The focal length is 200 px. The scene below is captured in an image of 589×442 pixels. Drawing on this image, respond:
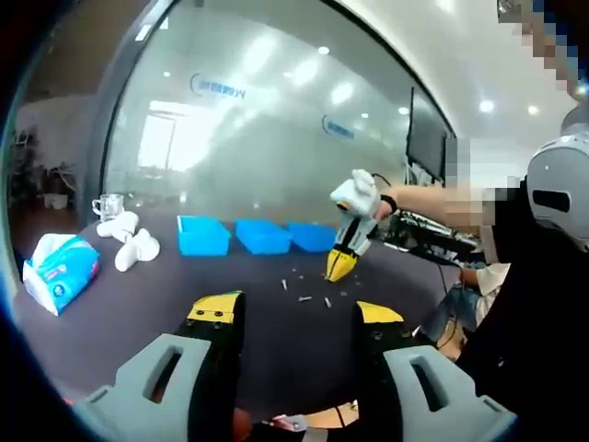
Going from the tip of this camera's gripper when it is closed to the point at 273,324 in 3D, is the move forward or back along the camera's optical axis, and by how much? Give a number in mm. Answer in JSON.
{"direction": "forward", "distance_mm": 106}

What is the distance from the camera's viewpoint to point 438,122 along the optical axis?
90.6 centimetres

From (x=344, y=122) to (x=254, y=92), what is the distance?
20.74 inches

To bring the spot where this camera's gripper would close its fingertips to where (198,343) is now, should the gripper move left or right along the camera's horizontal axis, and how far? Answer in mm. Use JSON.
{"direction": "left", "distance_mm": 39}

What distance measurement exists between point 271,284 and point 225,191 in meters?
0.513

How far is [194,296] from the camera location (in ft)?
0.801

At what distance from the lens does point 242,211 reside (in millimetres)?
790

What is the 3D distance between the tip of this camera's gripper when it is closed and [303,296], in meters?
0.215

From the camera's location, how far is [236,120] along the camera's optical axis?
0.688 metres

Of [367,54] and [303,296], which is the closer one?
[303,296]

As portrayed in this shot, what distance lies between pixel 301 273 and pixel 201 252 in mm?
226

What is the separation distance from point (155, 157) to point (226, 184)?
1.022ft

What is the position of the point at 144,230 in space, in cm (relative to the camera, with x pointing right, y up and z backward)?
(-31.5, -3.5, -30.1)

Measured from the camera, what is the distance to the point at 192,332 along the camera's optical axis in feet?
0.214

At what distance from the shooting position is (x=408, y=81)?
4.267 ft

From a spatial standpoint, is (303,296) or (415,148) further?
(415,148)

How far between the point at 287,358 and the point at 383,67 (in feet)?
5.572

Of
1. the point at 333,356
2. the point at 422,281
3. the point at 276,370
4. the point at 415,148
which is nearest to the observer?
the point at 276,370

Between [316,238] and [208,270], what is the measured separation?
12.41 inches

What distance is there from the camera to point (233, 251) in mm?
455

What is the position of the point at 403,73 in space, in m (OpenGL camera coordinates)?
(0.948, 1.279, -1.249)

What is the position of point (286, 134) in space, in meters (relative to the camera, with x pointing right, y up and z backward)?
(-0.059, 0.349, -0.820)

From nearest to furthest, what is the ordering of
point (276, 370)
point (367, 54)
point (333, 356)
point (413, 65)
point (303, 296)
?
point (276, 370), point (333, 356), point (303, 296), point (367, 54), point (413, 65)

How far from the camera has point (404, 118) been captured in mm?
1313

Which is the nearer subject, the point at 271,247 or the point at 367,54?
the point at 271,247

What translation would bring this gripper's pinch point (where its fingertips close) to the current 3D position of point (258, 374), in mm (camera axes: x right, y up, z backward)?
(-39, -110, -17)

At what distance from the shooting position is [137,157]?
50.7 centimetres
